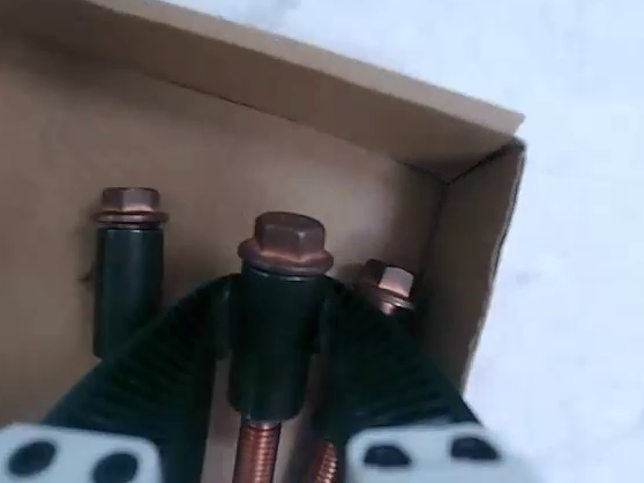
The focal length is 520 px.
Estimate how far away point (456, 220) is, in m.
0.150
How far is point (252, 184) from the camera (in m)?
0.161
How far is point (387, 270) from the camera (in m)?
0.145
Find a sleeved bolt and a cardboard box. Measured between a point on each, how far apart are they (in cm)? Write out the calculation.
Sleeved bolt: at (286, 247), depth ≈ 11.4 cm
Cardboard box: at (255, 56), depth ≈ 12.3 cm
Difference in the image plane ≈ 4.5 cm
Depth difference = 12.3 − 11.4 = 0.9 cm
Total distance = √(difference in the image plane² + depth difference²) = √(4.5² + 0.9²) = 4.6 cm
